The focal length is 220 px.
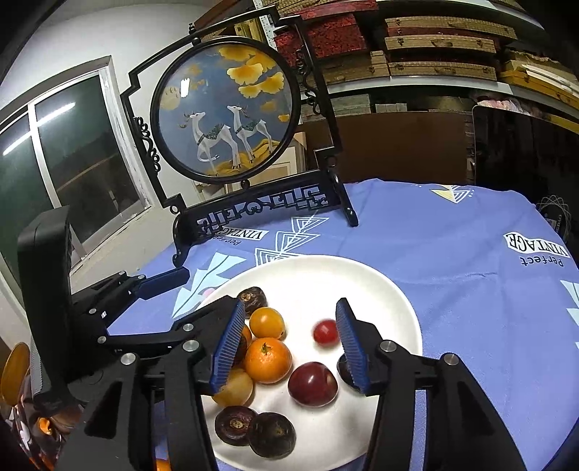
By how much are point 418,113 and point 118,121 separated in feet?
5.265

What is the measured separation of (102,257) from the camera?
0.916 m

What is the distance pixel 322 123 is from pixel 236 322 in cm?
114.3

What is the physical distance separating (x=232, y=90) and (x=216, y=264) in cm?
33.0

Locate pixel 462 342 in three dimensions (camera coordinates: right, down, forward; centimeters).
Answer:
(17.2, 9.6, 15.8)

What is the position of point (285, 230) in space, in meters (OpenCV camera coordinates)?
(-0.011, -0.031, 0.441)

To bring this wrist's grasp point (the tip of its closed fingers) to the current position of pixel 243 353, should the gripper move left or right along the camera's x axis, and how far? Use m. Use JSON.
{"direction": "left", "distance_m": 0.045}

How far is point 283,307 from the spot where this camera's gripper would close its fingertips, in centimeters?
14.5

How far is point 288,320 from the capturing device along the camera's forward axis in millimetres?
250

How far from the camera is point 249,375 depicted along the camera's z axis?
7.05 inches

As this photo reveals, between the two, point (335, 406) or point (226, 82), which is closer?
point (335, 406)

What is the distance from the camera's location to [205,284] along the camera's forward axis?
356 millimetres

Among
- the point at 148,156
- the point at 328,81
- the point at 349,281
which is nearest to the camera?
the point at 349,281

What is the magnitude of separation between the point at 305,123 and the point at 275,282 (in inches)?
41.37

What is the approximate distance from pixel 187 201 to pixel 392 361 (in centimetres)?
151.6

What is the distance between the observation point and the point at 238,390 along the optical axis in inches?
6.35

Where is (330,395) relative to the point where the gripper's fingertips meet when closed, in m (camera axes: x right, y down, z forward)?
(0.030, 0.080, 0.017)

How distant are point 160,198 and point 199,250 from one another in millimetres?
153

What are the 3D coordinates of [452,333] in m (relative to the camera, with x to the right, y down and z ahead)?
(0.166, 0.089, 0.172)

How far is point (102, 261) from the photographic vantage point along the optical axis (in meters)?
0.911

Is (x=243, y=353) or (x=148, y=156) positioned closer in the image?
(x=243, y=353)

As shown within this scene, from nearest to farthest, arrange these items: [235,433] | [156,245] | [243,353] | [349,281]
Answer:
[235,433]
[243,353]
[349,281]
[156,245]

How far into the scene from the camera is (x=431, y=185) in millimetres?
434

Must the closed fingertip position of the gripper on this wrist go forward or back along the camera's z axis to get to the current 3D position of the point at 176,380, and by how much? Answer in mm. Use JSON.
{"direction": "back", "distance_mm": 75}

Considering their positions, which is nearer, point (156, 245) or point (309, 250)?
point (309, 250)

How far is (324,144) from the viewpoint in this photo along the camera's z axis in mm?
1064

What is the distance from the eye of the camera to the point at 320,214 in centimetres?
46.5
